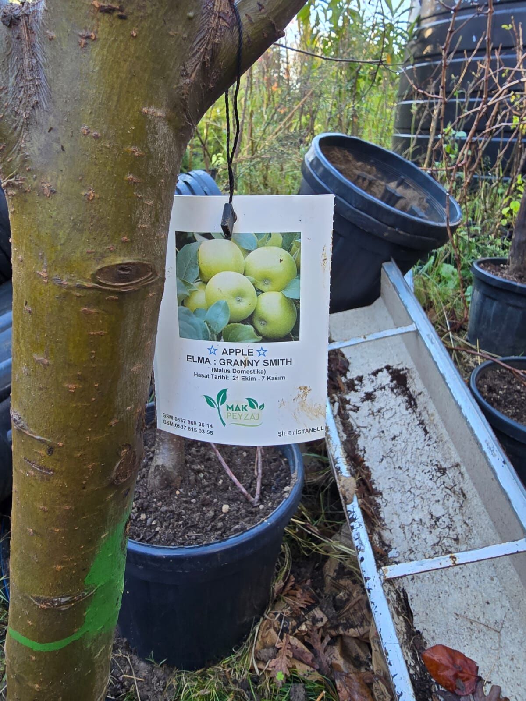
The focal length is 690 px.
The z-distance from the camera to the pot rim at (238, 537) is 39.0in.
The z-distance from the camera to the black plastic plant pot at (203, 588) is 40.3in.
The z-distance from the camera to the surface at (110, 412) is 23.0in.
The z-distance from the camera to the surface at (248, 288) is 28.8in.
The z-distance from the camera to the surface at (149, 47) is 20.8in.
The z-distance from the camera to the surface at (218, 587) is 40.7in.
